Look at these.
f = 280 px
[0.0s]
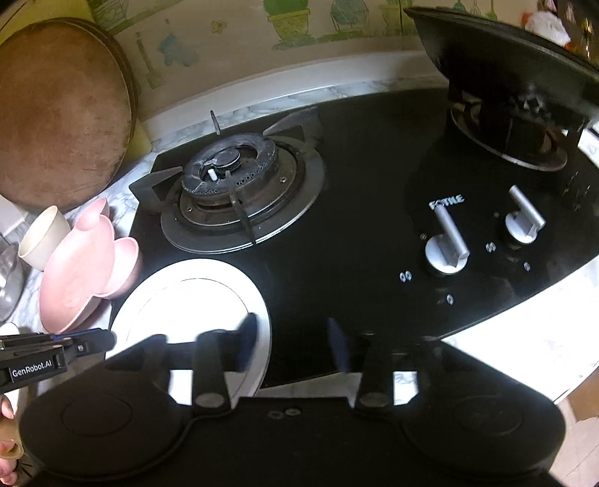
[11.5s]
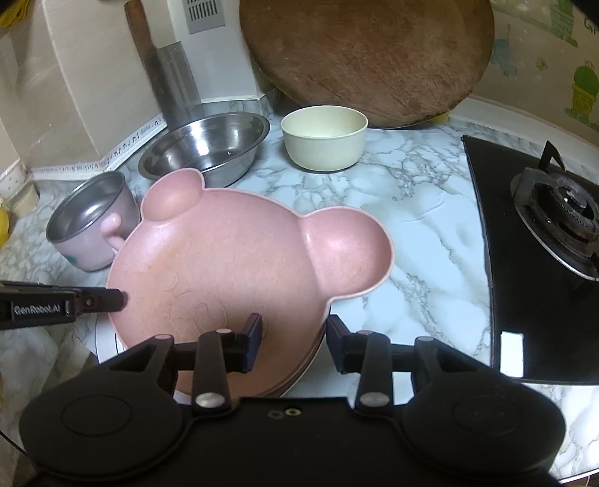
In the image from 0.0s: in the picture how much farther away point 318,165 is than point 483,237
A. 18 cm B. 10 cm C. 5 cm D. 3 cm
B
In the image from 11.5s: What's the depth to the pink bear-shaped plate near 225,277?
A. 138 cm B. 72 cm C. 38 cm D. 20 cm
D
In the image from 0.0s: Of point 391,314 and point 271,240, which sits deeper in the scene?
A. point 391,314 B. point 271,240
B
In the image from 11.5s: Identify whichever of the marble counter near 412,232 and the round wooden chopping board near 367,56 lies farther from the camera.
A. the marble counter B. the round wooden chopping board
B
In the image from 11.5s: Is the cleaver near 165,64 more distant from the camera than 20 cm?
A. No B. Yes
B
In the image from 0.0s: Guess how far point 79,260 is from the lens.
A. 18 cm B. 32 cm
B
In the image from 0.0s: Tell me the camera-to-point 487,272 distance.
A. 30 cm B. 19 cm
B
